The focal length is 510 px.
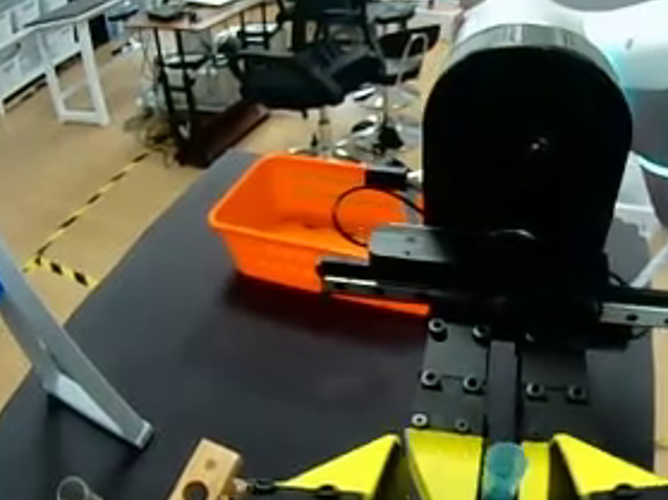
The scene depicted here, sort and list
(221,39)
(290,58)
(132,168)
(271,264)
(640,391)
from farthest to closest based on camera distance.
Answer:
(221,39)
(132,168)
(290,58)
(271,264)
(640,391)

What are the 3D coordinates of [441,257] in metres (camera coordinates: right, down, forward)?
(0.036, 0.002, 0.170)

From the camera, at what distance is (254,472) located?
1.428 ft

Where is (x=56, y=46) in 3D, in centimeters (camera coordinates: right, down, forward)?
(-274.9, -182.8, 402.0)

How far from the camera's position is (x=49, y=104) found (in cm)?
344.0

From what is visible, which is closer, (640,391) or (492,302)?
(492,302)

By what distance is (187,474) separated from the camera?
1.155 ft

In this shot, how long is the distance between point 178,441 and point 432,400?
1.290 feet

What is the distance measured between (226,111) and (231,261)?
2.130m

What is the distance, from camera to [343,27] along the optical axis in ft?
6.204

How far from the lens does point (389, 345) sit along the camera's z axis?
1.728ft

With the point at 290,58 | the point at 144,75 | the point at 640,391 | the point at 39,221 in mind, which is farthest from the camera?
the point at 144,75

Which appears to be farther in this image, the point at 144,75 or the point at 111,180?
the point at 144,75

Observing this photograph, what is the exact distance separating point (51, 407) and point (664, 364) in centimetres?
152.5

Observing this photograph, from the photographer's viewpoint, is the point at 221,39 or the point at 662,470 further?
the point at 221,39

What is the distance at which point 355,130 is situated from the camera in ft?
8.069

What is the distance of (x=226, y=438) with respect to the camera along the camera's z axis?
1.527ft

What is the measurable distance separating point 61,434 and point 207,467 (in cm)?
24.9

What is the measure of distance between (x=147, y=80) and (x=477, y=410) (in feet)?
12.054

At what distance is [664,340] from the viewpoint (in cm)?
132.7

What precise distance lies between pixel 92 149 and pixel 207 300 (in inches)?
100.06

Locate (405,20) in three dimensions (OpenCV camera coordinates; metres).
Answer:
(0.313, -1.167, 2.389)

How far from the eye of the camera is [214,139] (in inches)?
97.40
